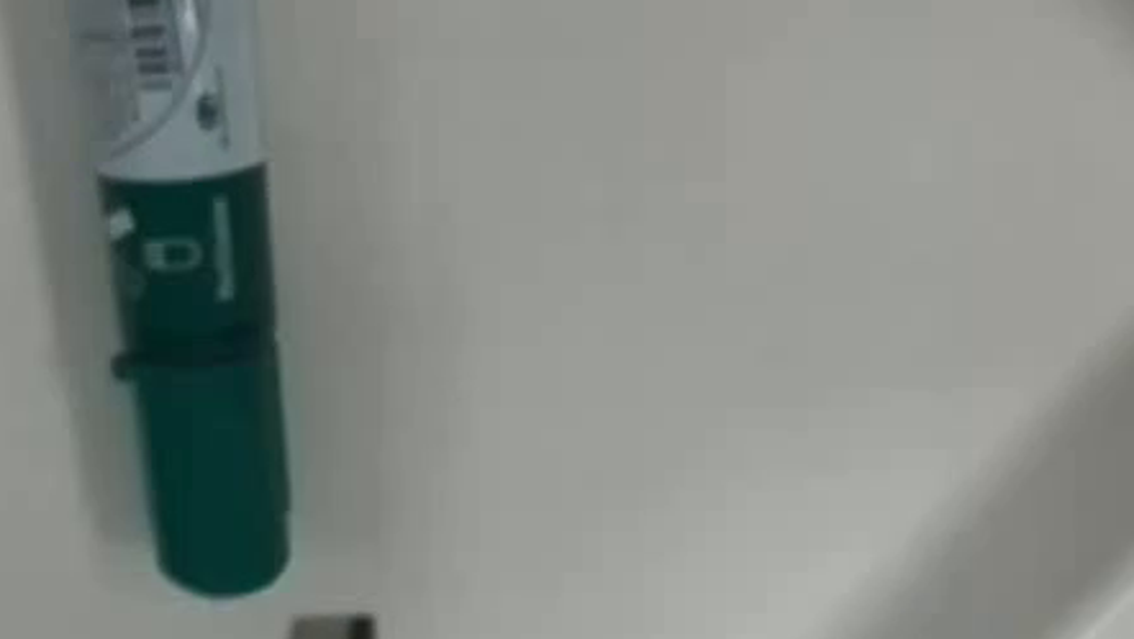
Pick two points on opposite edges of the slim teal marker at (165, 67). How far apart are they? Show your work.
Real size ≈ 2.0 cm
Endpoints: (77, 75), (253, 60)
Size in the image = √((253 − 77)² + (75 − 60)²) = 177 px
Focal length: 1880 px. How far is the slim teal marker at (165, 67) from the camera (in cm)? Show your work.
Depth = focal length × real size / size in the image = 1880 × 2.0 / 177 = 21.2 cm
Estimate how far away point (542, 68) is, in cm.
23.4
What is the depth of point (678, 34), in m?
0.235
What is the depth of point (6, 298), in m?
0.237
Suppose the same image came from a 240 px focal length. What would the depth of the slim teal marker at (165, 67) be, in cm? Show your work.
Depth = focal length × real size / size in the image = 240 × 2.0 / 177 = 2.7 cm
